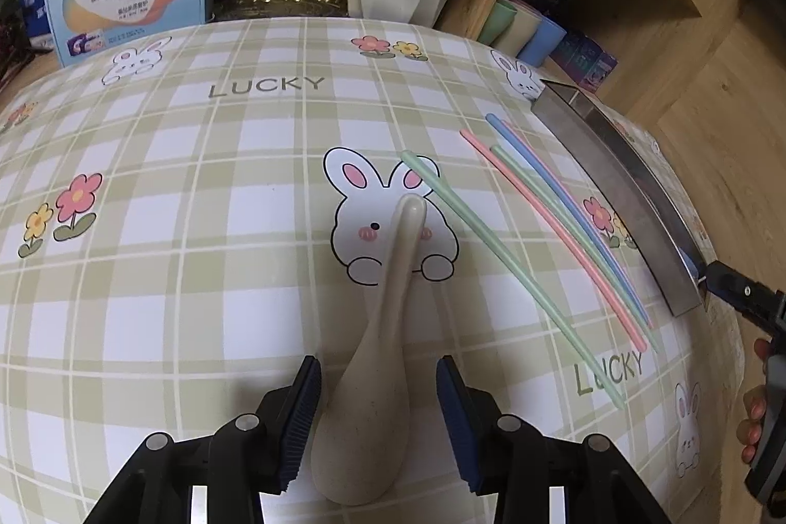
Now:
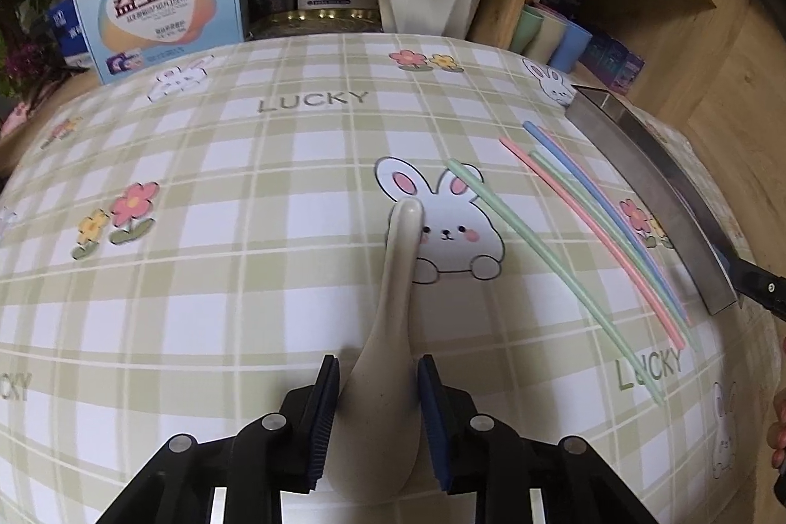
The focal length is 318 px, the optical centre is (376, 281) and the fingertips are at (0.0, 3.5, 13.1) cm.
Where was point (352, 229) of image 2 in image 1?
[296, 225]
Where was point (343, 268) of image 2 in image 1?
[284, 268]
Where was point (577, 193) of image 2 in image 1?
[539, 190]
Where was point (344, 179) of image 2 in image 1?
[291, 171]
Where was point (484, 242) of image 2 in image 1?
[437, 240]
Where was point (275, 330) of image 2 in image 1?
[213, 335]
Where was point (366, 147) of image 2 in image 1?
[317, 136]
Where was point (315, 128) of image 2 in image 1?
[265, 116]
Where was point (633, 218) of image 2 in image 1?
[596, 217]
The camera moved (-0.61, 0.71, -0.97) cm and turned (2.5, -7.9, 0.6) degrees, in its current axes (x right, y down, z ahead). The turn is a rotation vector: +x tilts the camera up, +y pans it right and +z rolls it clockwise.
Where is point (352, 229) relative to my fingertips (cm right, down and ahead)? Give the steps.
Same point in image 1: (296, 225)
Lens distortion: too large to triangulate
Depth by eye ≈ 17.3 cm
Right of the camera = (x − centre x) × depth / focal length = (352 − 376) × 17.3 / 318 = -1.3 cm
Down from the camera = (y − centre y) × depth / focal length = (229 − 281) × 17.3 / 318 = -2.8 cm
Offset = (right, down, depth) − fingertips = (-1.3, -2.8, 17.3) − (0.0, 3.5, 13.1) = (-1.3, -6.3, 4.2) cm
Between the fingers? no
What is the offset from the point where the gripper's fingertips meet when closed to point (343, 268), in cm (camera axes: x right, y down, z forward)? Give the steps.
Same point in image 1: (284, 268)
Lens distortion: small
With the camera's turn undone = (284, 268) rotated by (-2.5, 7.9, -0.6) degrees = (330, 283)
Disparity in y = 283 − 268 = 15 px
Pixels from centre = 283 − 281 = 2 px
Depth = (focal length × move down − pixels from centre × move ahead) / disparity = (318 × 0.71 − 2 × (-0.97)) / 15 = (225.78 − (-1.94)) / 15 = 227.72 / 15 = 15.2 cm
Right of the camera = (x − centre x) × depth / focal length = (343 − 376) × 15.2 / 318 = -1.6 cm
Down from the camera = (y − centre y) × depth / focal length = (268 − 281) × 15.2 / 318 = -0.6 cm
Offset = (right, down, depth) − fingertips = (-1.6, -0.6, 15.2) − (0.0, 3.5, 13.1) = (-1.6, -4.1, 2.1) cm
Between the fingers? no
